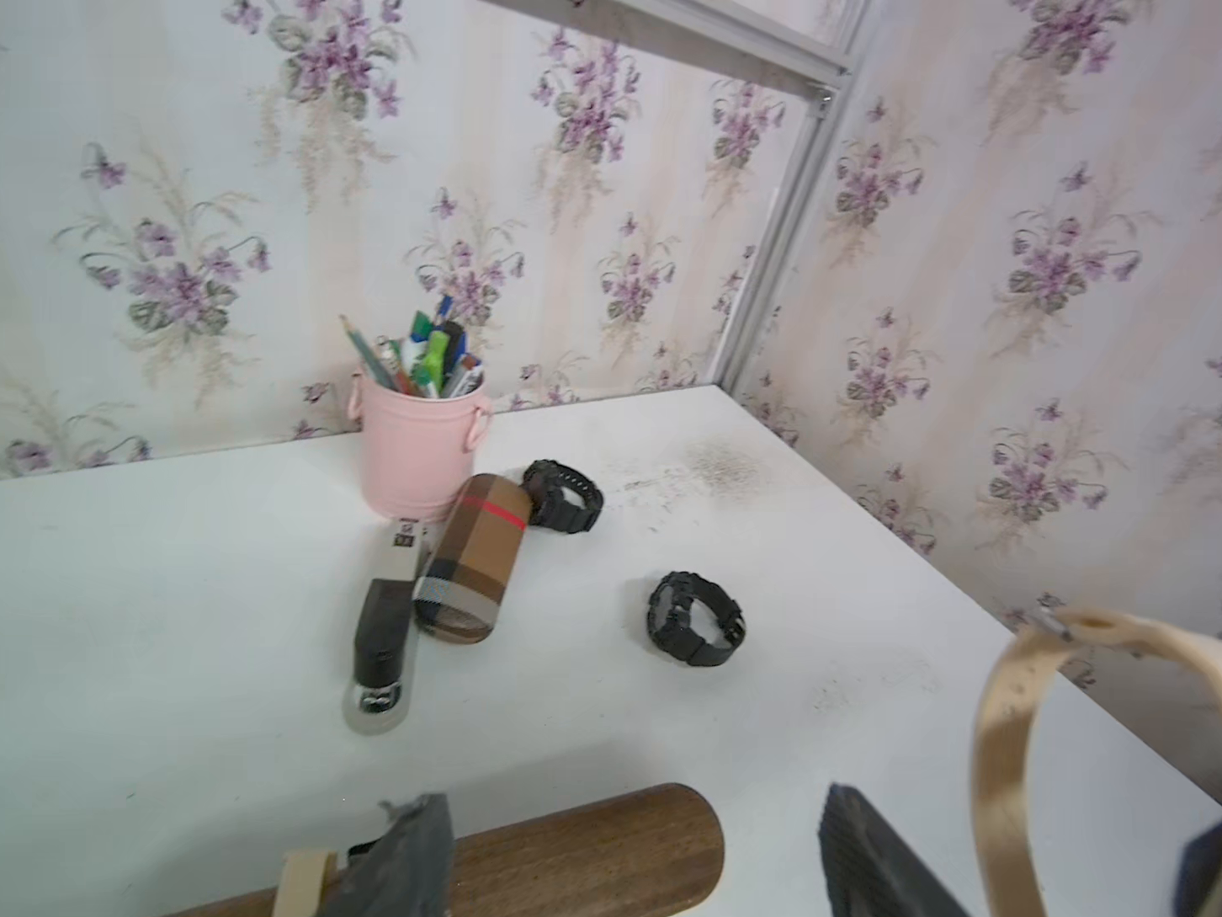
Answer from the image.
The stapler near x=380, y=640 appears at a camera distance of 32 centimeters.
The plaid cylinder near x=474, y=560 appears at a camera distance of 42 centimeters.
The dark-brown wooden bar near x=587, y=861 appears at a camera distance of 25 centimeters.
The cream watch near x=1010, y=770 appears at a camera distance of 13 centimeters.
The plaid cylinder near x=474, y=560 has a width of 6 centimeters.
